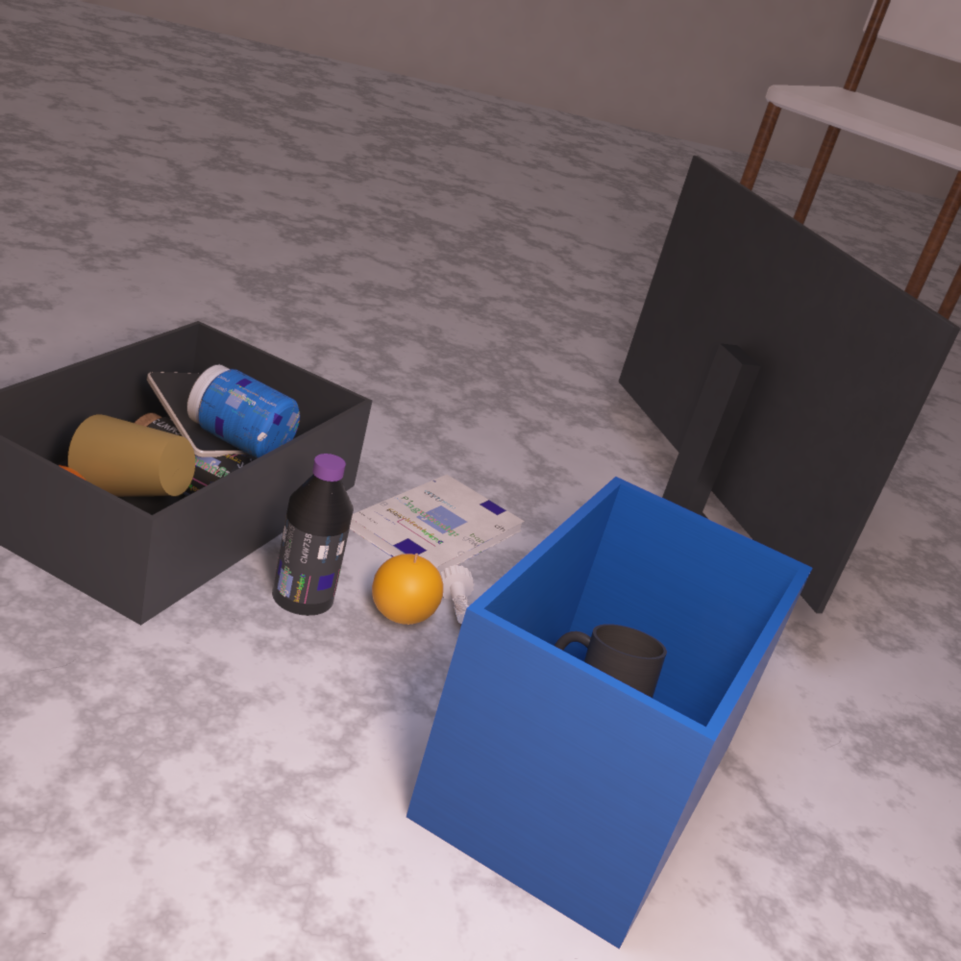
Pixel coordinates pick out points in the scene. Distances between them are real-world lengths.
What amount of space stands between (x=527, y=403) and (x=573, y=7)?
2574 millimetres

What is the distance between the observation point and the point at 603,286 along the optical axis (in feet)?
7.543

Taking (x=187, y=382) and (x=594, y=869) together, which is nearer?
(x=594, y=869)

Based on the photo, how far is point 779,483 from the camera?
1212 millimetres

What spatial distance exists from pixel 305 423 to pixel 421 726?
1.564 ft

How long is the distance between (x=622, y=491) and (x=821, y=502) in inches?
9.39

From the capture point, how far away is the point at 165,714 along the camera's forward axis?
95.5 cm

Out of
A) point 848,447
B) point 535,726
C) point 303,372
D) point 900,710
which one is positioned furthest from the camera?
point 303,372

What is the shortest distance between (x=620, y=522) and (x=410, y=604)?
226 millimetres

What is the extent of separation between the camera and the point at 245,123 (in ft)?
9.005

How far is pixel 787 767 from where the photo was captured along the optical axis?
1.096 meters

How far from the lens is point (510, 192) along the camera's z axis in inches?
109.65

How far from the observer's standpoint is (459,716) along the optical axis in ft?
2.803

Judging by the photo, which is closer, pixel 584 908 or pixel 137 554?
pixel 584 908

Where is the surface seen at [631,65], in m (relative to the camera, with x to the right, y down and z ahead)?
(0.535, -1.467, 3.901)

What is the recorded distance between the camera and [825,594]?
1134 millimetres

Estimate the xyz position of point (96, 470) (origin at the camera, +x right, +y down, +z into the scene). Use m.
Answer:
(-0.400, -0.010, 1.148)
